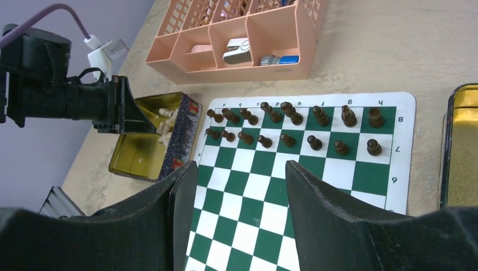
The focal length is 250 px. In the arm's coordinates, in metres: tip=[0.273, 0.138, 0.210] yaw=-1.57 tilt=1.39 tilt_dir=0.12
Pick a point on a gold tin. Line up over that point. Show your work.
Gold tin: at (459, 173)
Spot straight below the gripper: (331, 211)
Gap right in the image ~ 0.131 m
Gap up in the image ~ 0.023 m
Image right, in the arm's axes = (cos(yaw), sin(yaw)) = (cos(-1.57), sin(-1.57)) = (0.001, -1.000)
Image up, in the arm's axes = (-sin(yaw), cos(yaw)) = (1.000, 0.001)
Move = gap right * image right + gap up * image up = 0.131 * (0.001, -1.000) + 0.023 * (1.000, 0.001) = (0.023, -0.131) m
New position = tip + move = (0.273, 0.138) + (0.023, -0.131) = (0.296, 0.007) m
Distance to move = sqrt(0.023**2 + (-0.131)**2) = 0.133 m
Already lined up (within 0.02 m)? 0.133 >= 0.02, so no
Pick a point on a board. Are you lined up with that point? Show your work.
Board: at (241, 236)
Spot straight below the gripper: (331, 211)
Gap right in the image ~ -0.130 m
Gap up in the image ~ -0.023 m
Image right, in the arm's axes = (cos(yaw), sin(yaw)) = (cos(-1.57), sin(-1.57)) = (0.001, -1.000)
Image up, in the arm's axes = (-sin(yaw), cos(yaw)) = (1.000, 0.001)
Move = gap right * image right + gap up * image up = -0.130 * (0.001, -1.000) + (-0.023) * (1.000, 0.001) = (-0.023, 0.130) m
New position = tip + move = (0.273, 0.138) + (-0.023, 0.130) = (0.250, 0.268) m
Distance to move = sqrt((-0.023)**2 + 0.130**2) = 0.132 m
Lined up (within 0.02 m)? 0.132 >= 0.02, so no
